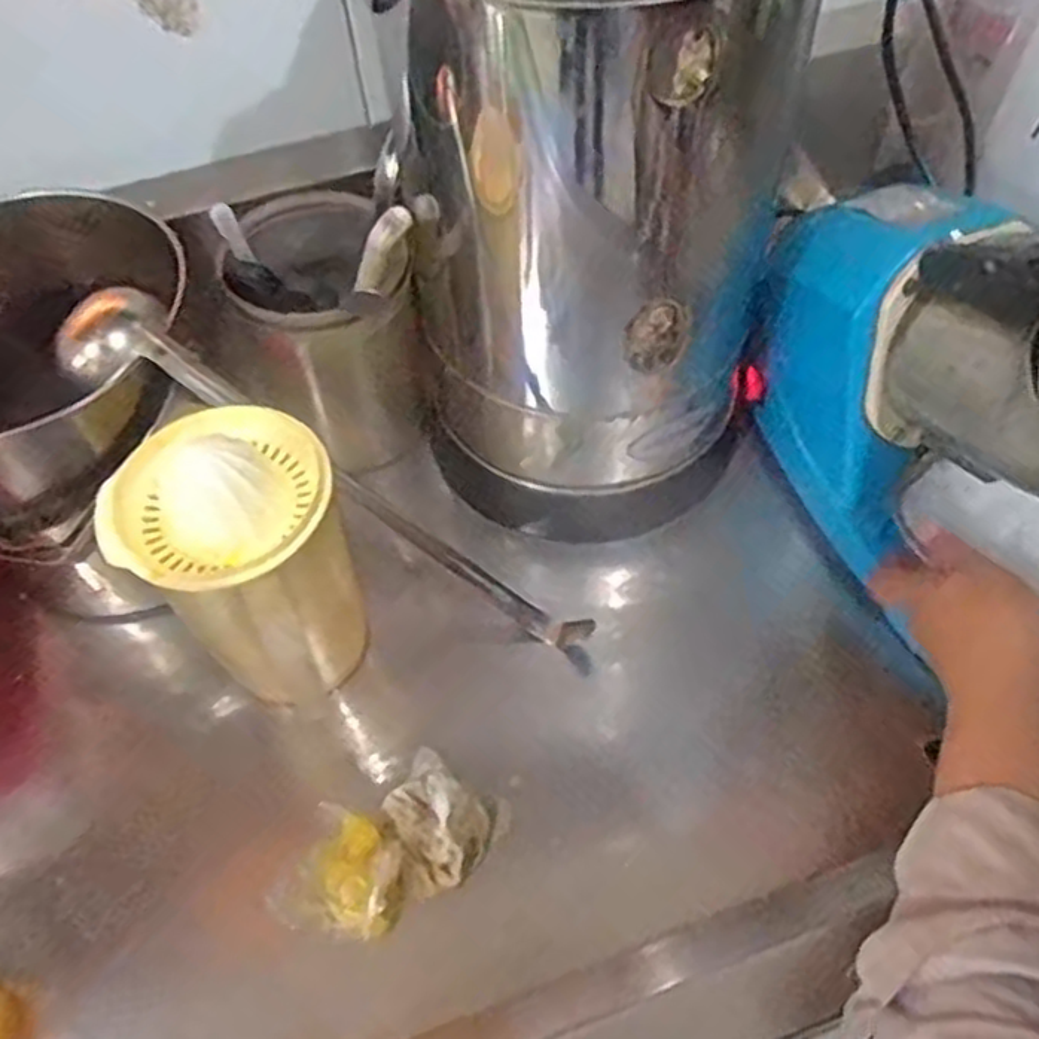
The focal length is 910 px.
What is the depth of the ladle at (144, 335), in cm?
55.7
